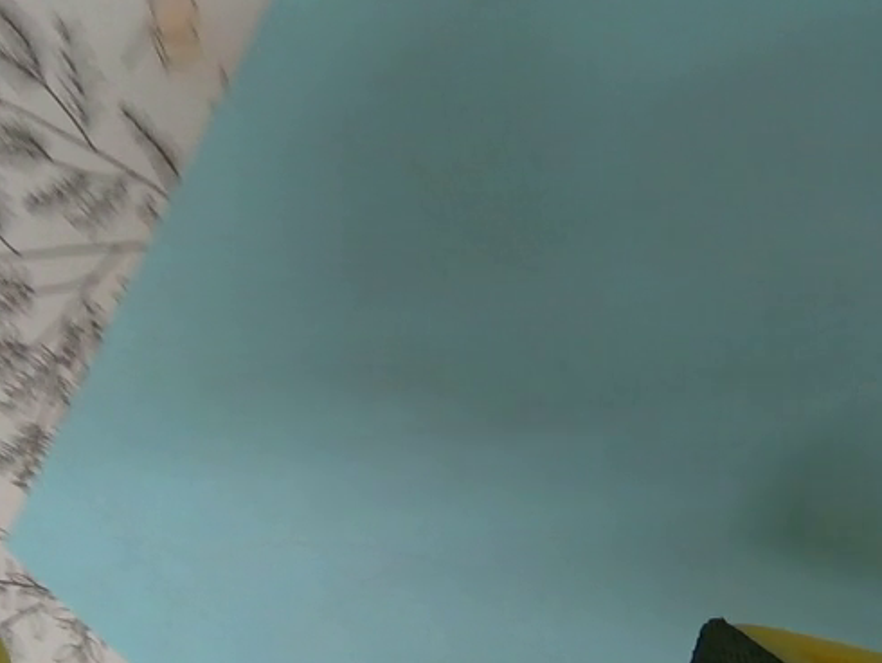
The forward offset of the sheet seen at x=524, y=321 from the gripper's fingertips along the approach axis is 42 millimetres.
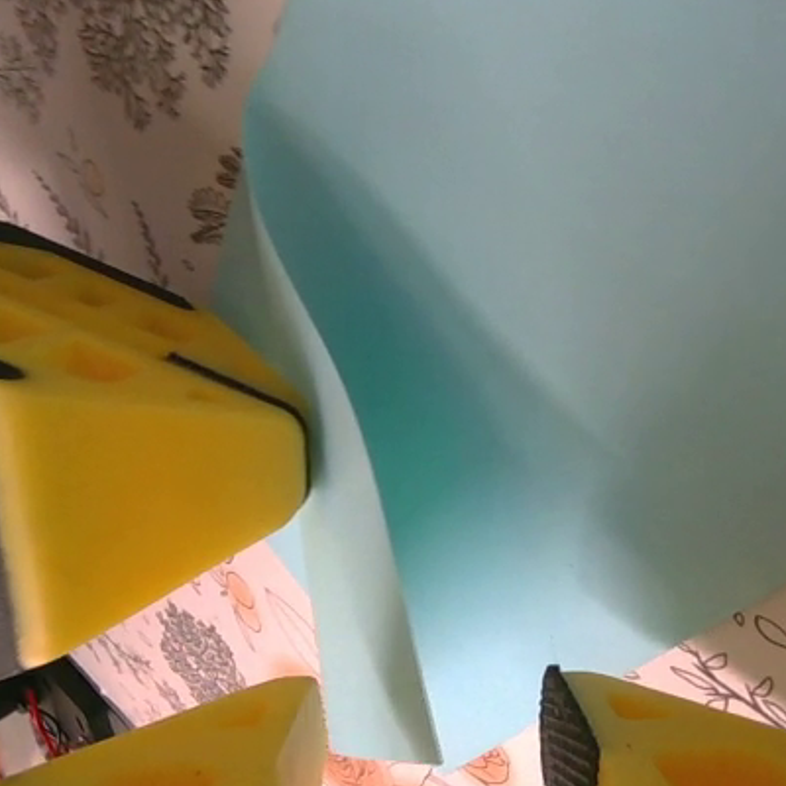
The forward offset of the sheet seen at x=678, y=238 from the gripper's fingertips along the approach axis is 9 millimetres.
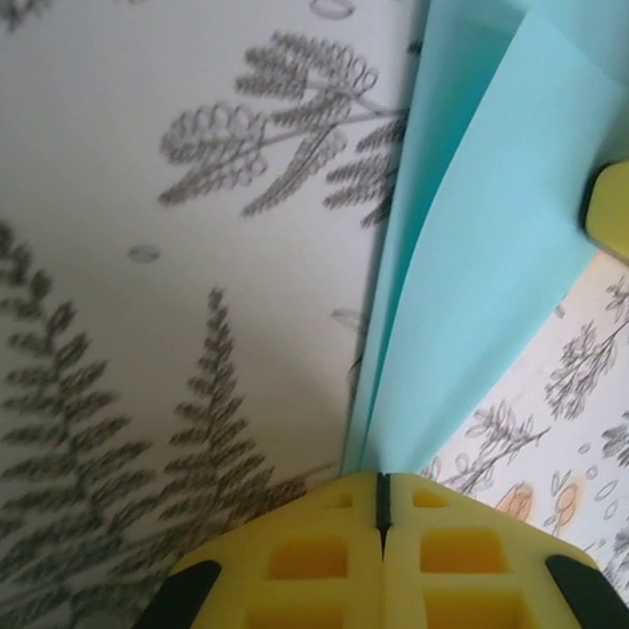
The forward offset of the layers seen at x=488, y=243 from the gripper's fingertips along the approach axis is 21 millimetres.
